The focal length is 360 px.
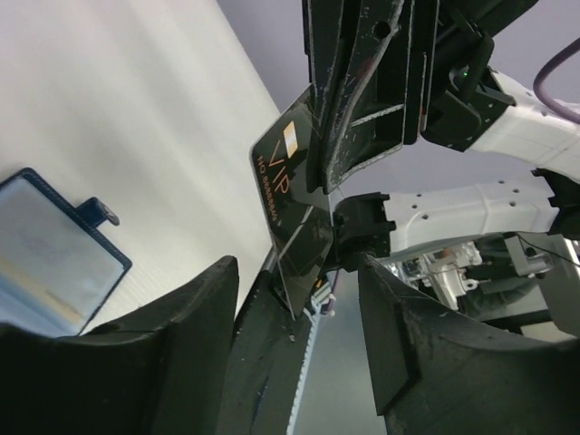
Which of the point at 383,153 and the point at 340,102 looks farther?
the point at 383,153

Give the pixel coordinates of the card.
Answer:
(288, 204)

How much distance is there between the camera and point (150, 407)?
65 millimetres

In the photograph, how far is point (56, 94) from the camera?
0.288 m

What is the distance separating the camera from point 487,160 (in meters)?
0.712

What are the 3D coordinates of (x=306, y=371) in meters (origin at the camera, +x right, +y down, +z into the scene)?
(0.016, 0.201, 0.463)

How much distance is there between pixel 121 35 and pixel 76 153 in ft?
0.555

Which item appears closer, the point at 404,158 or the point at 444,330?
the point at 444,330

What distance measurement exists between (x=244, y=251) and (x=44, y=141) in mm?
235

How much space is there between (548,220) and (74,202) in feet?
1.601

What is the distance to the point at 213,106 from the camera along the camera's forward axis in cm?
48.6

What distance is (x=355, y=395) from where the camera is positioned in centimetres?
55.6

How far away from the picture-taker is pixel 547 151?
34.0 cm

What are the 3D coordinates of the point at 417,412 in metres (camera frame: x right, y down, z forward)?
(0.026, 0.041, 0.075)

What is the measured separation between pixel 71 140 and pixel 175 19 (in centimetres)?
28.1

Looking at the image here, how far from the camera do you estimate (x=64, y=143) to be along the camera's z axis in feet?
0.918

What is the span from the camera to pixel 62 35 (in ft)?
1.023

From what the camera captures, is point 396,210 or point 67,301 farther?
point 396,210
